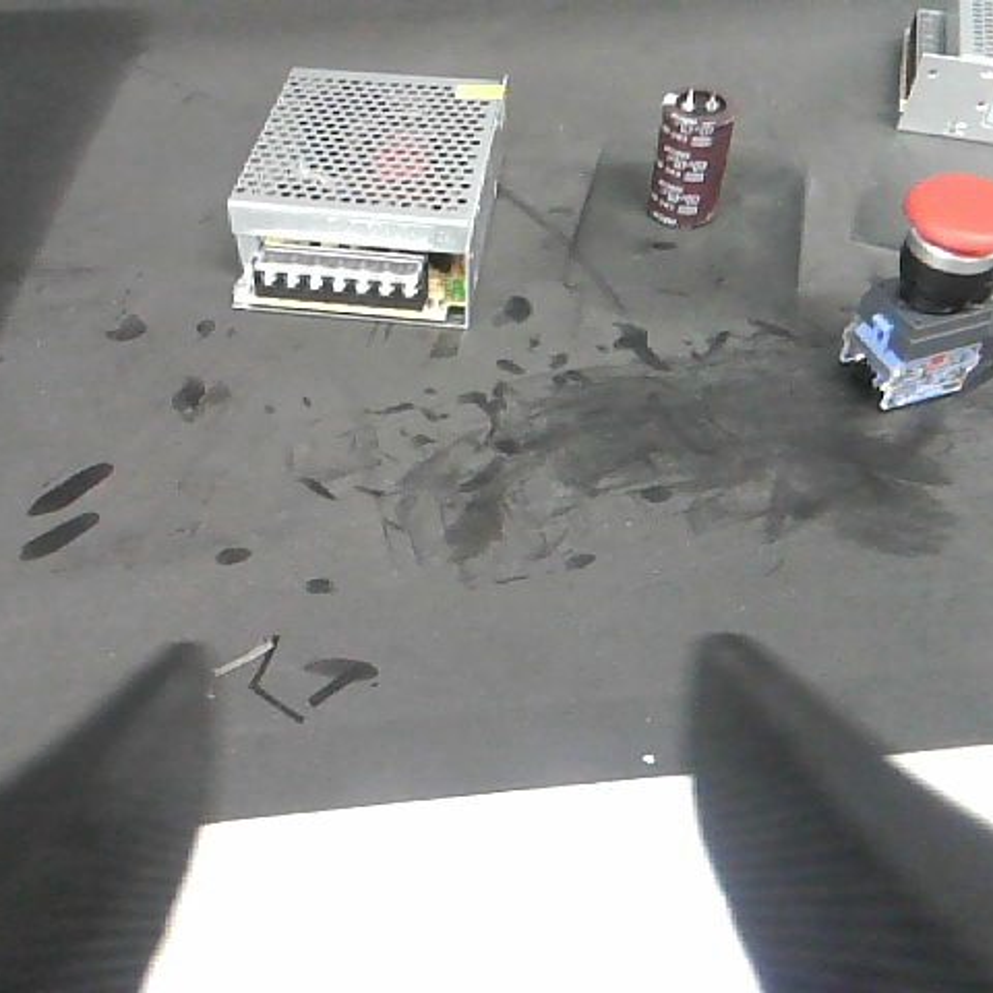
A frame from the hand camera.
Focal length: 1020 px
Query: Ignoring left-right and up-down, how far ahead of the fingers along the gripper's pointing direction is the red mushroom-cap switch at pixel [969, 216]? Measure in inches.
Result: 9.0
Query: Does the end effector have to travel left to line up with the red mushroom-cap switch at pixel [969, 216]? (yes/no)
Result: no
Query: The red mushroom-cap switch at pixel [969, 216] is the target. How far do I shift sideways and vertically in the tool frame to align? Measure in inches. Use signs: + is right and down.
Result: [6.6, -0.8]
